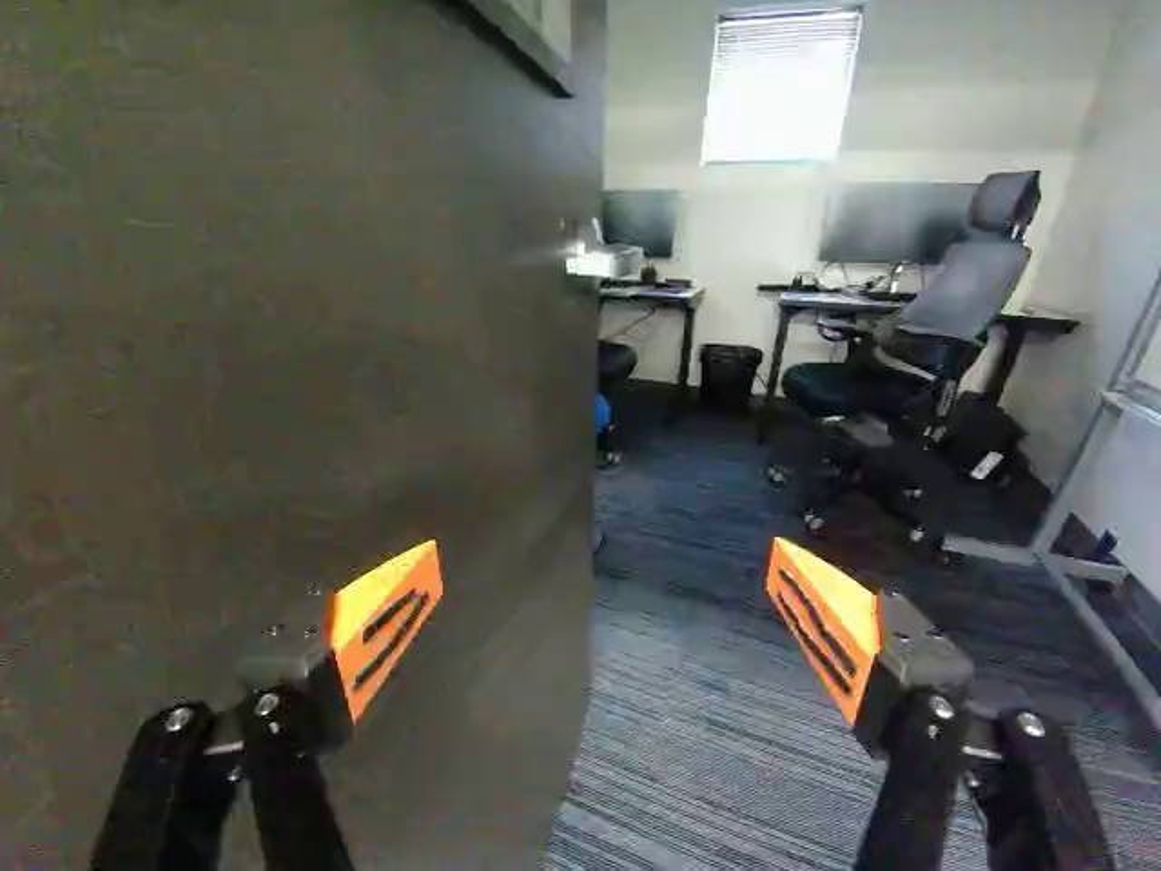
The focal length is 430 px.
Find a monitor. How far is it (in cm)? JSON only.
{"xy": [904, 222], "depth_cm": 219.0}
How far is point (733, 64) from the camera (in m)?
2.289
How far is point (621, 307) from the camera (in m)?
3.096
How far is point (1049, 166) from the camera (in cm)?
201.3
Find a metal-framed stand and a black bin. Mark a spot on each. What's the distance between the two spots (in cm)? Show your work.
Metal-framed stand: at (1034, 554), depth ≈ 144.3 cm
Black bin: at (728, 363), depth ≈ 272.6 cm
Offset in the image plane ≈ 113.0 cm
Depth offset = 272.6 − 144.3 = 128.3 cm
Straight-line distance = √(offset in the image plane² + depth offset²) = √(113.0² + 128.3²) = 171.0 cm
